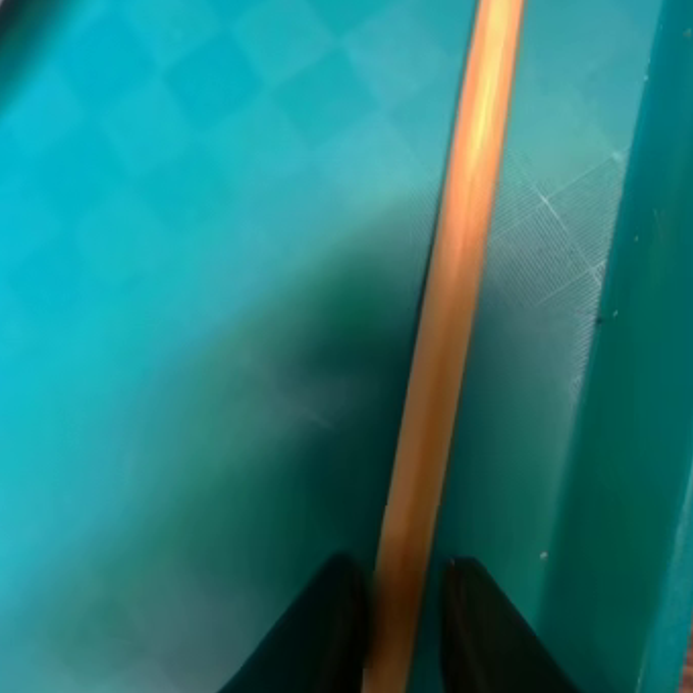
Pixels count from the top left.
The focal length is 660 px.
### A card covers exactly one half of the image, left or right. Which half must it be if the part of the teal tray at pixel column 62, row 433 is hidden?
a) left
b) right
a)

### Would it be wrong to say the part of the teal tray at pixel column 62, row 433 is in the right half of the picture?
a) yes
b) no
a)

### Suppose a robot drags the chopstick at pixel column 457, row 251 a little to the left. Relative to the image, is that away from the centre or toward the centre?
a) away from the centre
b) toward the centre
b)

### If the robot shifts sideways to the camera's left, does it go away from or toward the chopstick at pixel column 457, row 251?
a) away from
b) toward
a)

